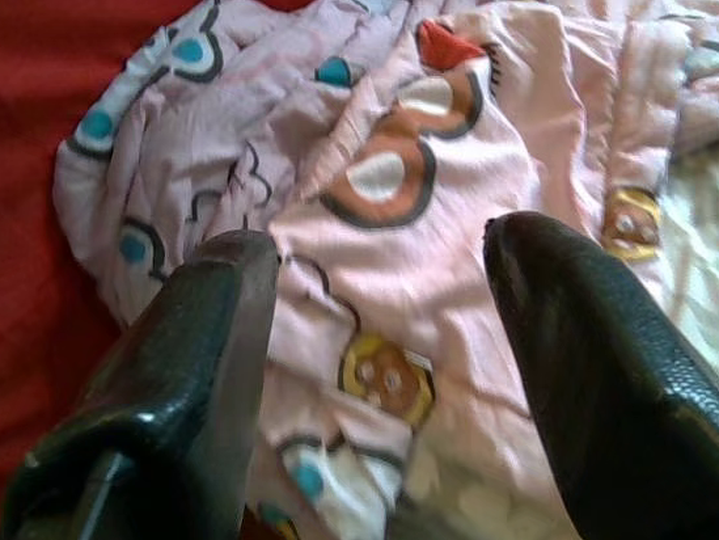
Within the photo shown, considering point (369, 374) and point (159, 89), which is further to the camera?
point (159, 89)

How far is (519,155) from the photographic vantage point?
0.39 m

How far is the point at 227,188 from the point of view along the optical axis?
0.43 metres

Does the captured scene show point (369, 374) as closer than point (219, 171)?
Yes

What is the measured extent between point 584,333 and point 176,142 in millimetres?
416

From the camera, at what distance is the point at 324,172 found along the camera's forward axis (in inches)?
14.92

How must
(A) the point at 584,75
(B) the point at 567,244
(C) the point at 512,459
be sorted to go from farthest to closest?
(A) the point at 584,75 → (C) the point at 512,459 → (B) the point at 567,244

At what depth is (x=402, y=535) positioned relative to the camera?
0.40 meters

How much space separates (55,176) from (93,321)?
15.3cm

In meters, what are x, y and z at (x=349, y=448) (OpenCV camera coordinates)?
(-0.007, 0.116, 0.341)

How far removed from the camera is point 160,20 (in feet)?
1.49

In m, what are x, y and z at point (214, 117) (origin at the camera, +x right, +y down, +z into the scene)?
(-0.118, -0.124, 0.430)

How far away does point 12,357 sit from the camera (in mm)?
463

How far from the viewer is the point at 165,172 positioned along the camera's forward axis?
1.382 feet

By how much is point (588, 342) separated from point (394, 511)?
34.9 cm

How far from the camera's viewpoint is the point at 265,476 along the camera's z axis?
0.39 meters

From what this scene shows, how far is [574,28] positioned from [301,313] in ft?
1.08

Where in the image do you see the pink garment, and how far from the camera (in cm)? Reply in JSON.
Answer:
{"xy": [487, 159], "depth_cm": 38.4}
